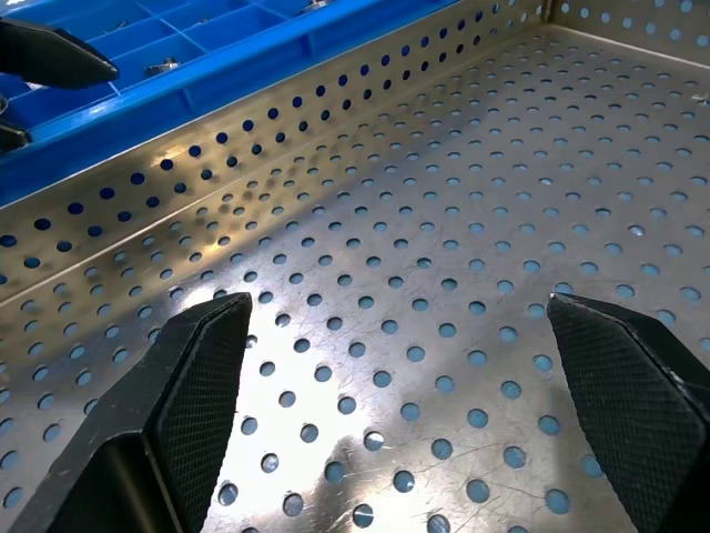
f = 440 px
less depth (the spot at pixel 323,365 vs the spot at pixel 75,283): the spot at pixel 323,365
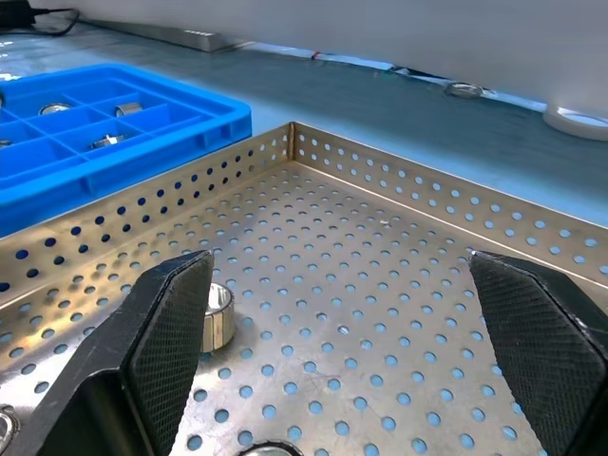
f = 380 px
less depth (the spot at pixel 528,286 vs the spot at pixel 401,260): the spot at pixel 528,286
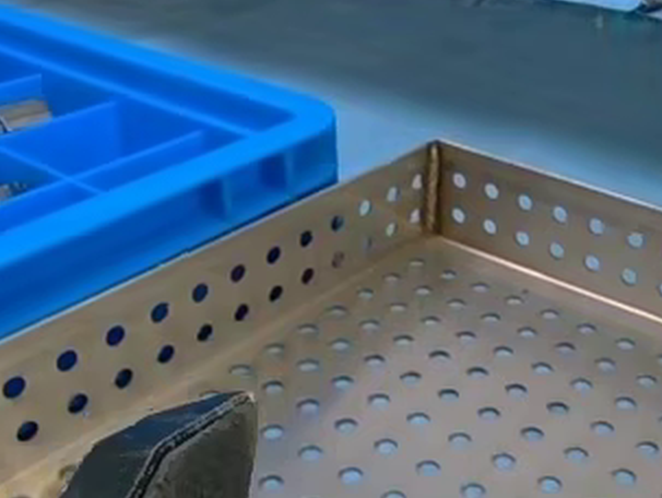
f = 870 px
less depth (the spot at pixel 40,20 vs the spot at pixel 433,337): the spot at pixel 433,337
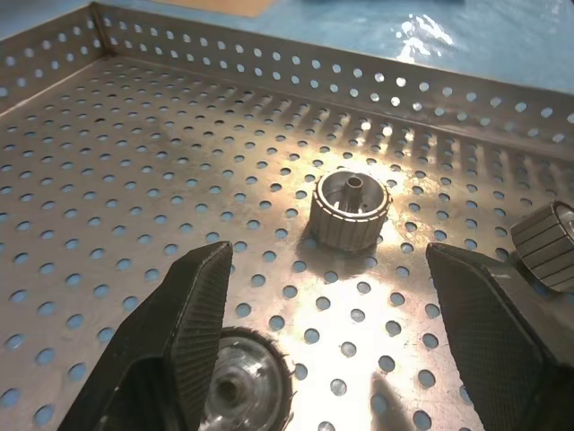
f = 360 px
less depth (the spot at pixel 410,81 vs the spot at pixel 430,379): the spot at pixel 430,379
